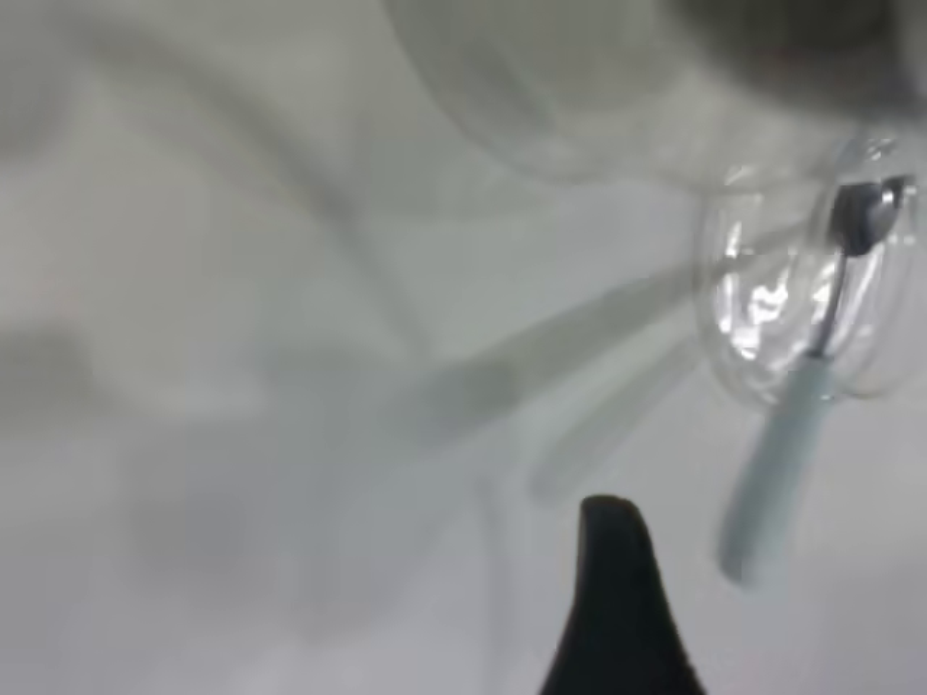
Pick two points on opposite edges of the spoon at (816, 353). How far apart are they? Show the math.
True size ≈ 12.4 cm
Edges: (736, 582), (877, 182)
Size in the image = √((877 − 736)² + (582 − 182)²) = 424 px
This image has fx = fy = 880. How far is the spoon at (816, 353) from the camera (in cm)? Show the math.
Distance = focal length × true size ÷ size in the image = 880 × 12.4 ÷ 424 = 25.7 cm
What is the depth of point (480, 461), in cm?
18.5
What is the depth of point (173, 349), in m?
0.139
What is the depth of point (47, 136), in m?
0.122
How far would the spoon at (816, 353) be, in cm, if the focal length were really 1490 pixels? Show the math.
Distance = focal length × true size ÷ size in the image = 1490 × 12.4 ÷ 424 = 43.6 cm
